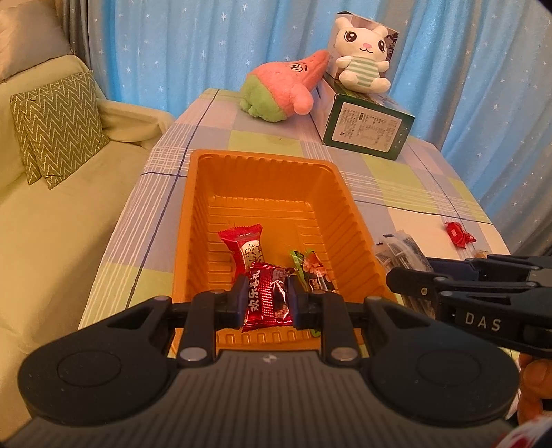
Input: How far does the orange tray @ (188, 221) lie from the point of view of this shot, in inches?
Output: 9.9 inches
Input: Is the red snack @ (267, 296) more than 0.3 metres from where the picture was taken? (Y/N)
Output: N
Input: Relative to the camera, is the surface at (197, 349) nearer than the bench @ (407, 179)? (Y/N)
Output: Y
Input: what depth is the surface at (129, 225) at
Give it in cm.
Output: 30.8 centimetres
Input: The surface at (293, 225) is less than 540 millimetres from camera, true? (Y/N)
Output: Y
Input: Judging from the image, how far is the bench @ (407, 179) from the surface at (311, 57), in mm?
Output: 376 millimetres
